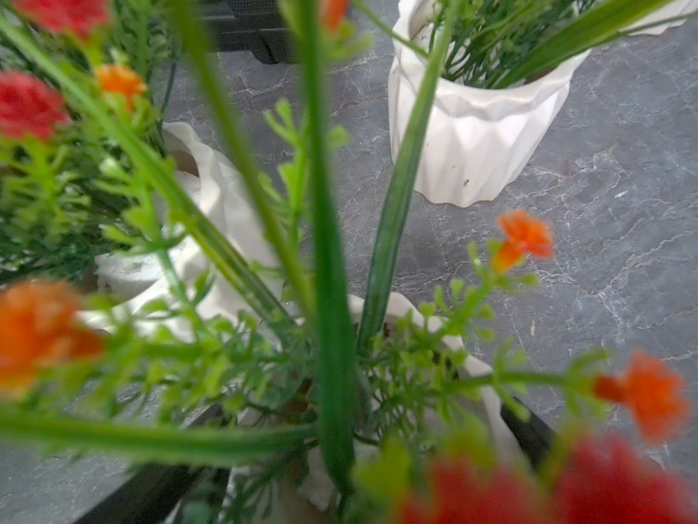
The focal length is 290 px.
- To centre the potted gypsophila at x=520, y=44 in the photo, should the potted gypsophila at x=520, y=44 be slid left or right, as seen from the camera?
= left
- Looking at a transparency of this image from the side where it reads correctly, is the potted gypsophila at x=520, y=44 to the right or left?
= right
